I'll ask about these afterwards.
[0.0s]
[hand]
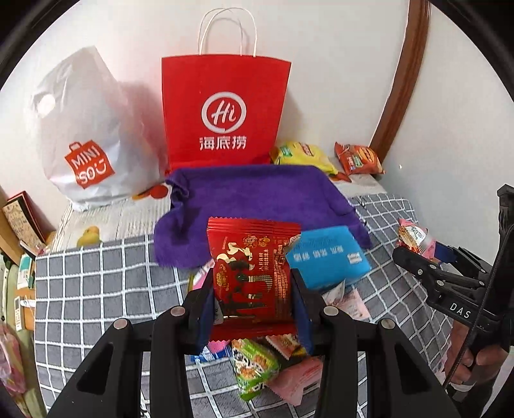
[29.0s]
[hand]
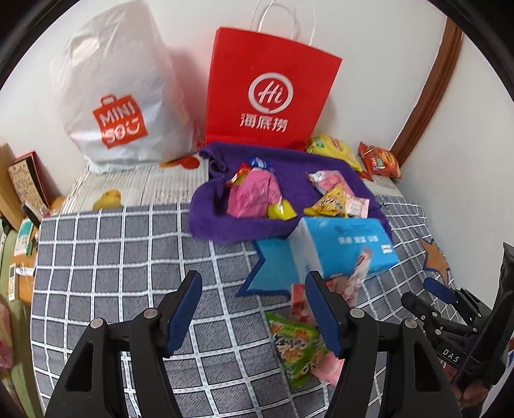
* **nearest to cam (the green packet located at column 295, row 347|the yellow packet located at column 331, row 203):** green packet
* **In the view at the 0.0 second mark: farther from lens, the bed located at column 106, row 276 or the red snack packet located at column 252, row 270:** bed
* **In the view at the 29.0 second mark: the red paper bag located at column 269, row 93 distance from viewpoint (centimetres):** 30.7
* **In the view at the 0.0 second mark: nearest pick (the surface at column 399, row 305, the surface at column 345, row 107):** surface at column 399, row 305
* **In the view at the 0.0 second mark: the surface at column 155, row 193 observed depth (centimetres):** 37.7
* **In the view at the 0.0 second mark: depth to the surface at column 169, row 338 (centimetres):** 5.6
